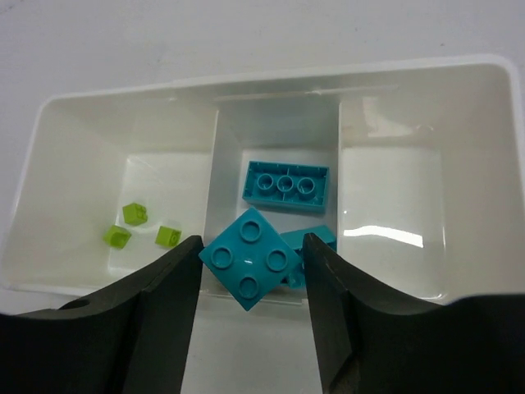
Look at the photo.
<question>To push the lime green lego @ (135,215) off the farther of the photo's left and right edges, which side of it do I poke, left or right?</question>
<answer>left</answer>
<question>If a plan requires the lime green brick @ (168,237) to be left of the gripper in the camera view, is that requirement met?</question>
<answer>yes</answer>
